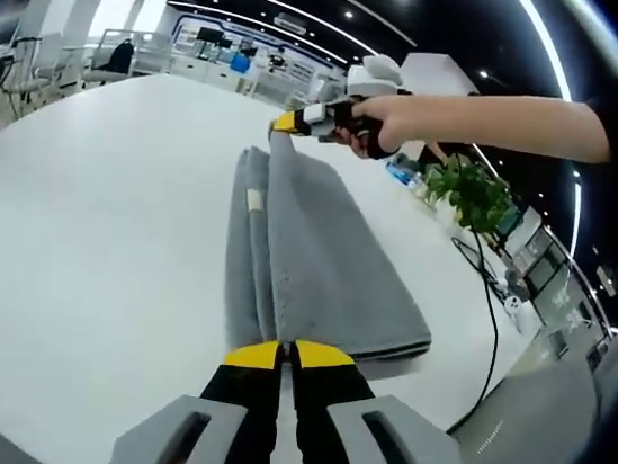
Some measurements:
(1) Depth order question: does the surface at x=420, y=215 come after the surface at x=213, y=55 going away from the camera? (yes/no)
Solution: No
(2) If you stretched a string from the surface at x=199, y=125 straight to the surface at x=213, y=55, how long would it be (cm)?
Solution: About 590.6 cm
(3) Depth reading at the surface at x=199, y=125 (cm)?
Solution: About 39.6 cm
